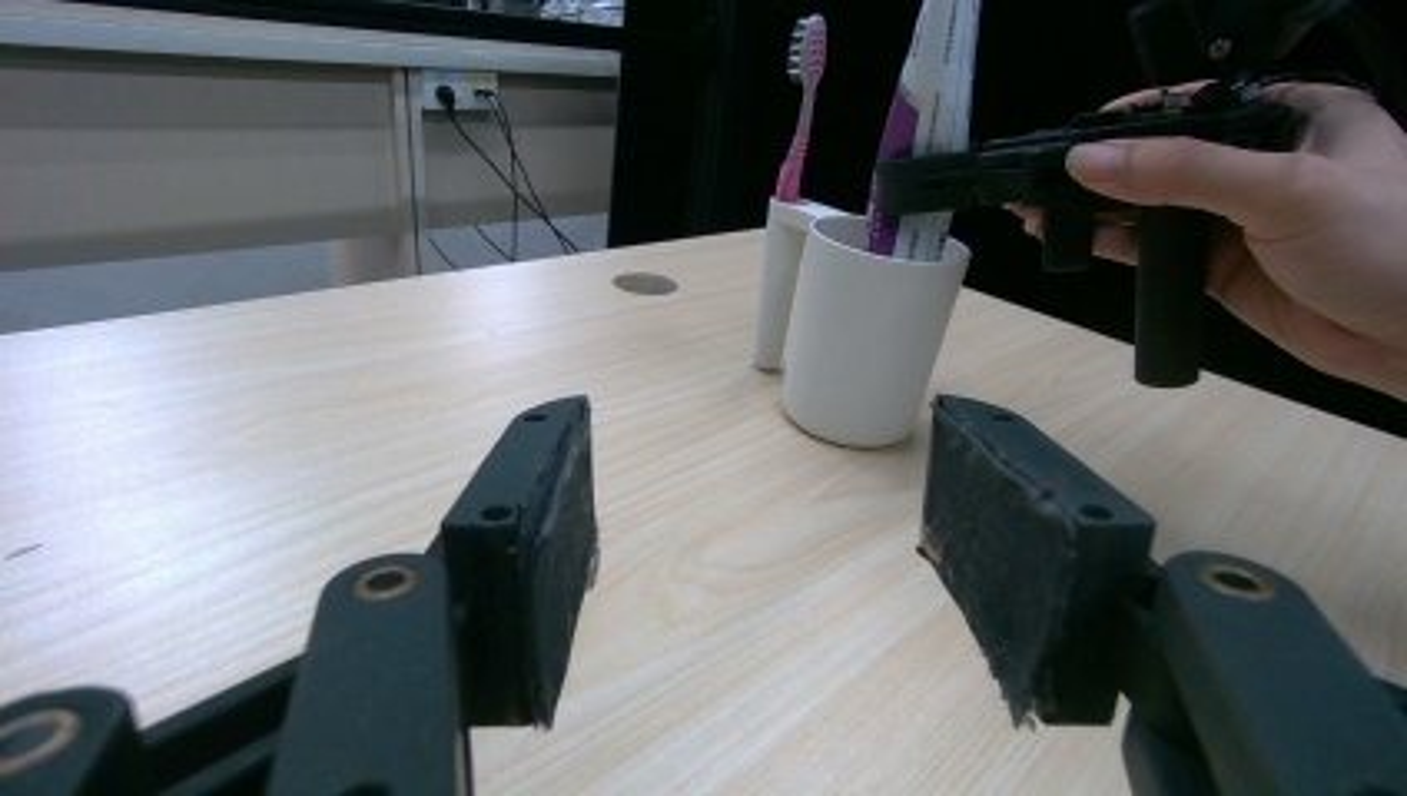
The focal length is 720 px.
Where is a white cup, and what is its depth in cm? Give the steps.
Pixel: (871, 306)
Edges: (790, 315), (938, 352)
Apparent size = sqrt((938 - 790)^2 + (352 - 315)^2) = 153 px
True size ≈ 7.1 cm
Distance from the camera = focal length * true size / apparent size = 720 * 7.1 / 153 = 33.4 cm
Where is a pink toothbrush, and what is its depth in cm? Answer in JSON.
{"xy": [808, 34], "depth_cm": 34.3}
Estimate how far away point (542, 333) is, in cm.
42.9
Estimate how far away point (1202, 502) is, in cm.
34.4
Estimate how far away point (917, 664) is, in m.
0.233
